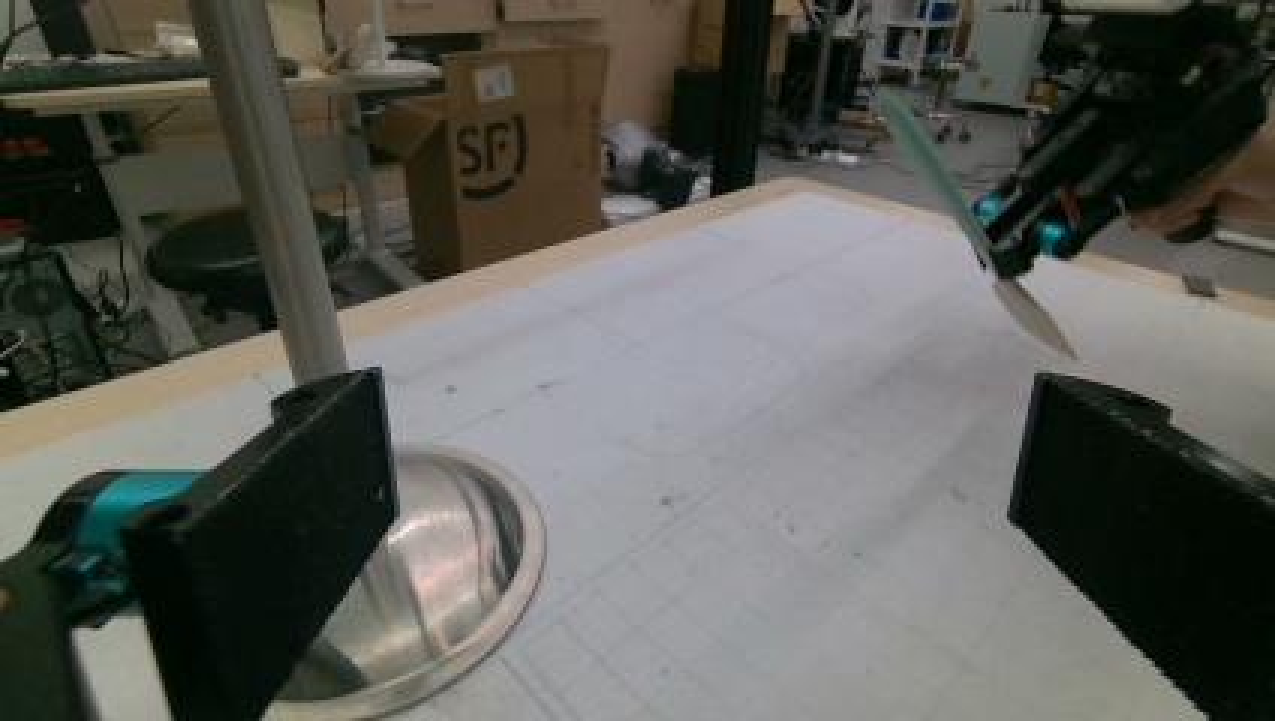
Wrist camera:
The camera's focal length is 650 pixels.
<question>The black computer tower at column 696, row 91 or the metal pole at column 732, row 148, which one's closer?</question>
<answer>metal pole</answer>
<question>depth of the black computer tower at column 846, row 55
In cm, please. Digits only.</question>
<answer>357.5</answer>
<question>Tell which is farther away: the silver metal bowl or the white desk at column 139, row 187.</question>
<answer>white desk</answer>
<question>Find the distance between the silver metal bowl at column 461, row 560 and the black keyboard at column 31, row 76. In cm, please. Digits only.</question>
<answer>155.0</answer>
